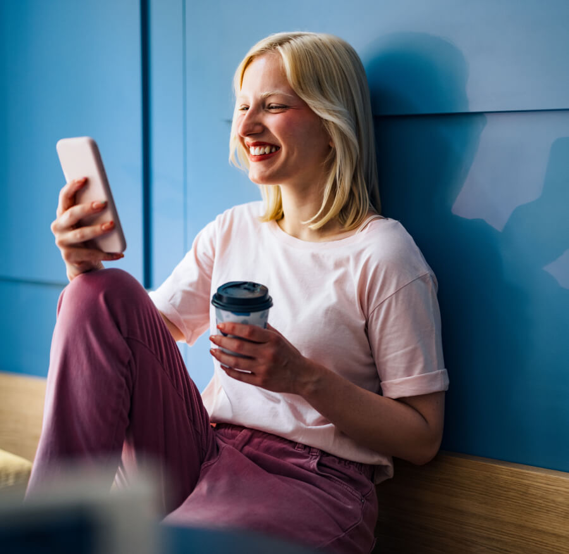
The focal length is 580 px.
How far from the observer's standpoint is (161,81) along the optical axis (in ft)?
5.32

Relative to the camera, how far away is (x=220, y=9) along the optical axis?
1492 mm

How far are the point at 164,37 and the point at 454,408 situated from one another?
1.23 metres

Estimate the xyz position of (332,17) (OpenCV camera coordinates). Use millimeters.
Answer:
(112, -606, 1346)

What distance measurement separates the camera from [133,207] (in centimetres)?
169

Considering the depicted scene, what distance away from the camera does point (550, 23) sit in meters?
1.12

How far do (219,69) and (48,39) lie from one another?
637 millimetres

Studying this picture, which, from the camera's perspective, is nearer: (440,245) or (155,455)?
(155,455)

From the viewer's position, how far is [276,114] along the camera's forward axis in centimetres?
119

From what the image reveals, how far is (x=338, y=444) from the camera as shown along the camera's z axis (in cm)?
114

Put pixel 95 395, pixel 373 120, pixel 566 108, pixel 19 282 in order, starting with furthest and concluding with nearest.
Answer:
pixel 19 282 > pixel 373 120 > pixel 566 108 > pixel 95 395

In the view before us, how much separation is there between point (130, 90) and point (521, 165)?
1090 millimetres

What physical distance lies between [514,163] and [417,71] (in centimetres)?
29

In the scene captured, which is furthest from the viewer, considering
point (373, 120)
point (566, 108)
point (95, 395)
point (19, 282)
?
point (19, 282)

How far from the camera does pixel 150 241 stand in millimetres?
1700

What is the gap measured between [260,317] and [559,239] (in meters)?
0.64

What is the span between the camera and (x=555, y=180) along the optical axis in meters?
1.15

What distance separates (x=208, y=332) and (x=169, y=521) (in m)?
0.69

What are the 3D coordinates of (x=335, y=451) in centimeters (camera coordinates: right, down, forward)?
(10, 35, 114)

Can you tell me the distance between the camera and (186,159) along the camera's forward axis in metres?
1.60

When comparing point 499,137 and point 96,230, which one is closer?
point 96,230

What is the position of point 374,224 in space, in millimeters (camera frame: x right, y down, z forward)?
(187, -109, 1194)

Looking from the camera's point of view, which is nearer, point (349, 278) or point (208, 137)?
point (349, 278)
